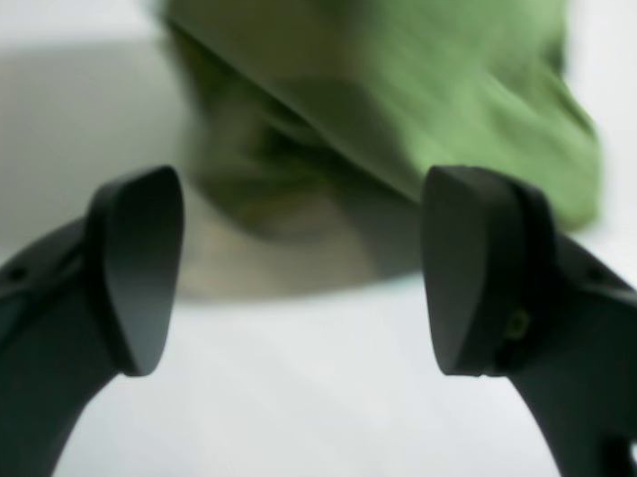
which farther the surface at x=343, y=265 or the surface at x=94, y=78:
The surface at x=94, y=78
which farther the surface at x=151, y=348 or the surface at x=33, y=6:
The surface at x=33, y=6
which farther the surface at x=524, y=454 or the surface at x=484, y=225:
The surface at x=524, y=454
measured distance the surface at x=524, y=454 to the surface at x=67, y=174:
255mm
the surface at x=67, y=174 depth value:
264mm
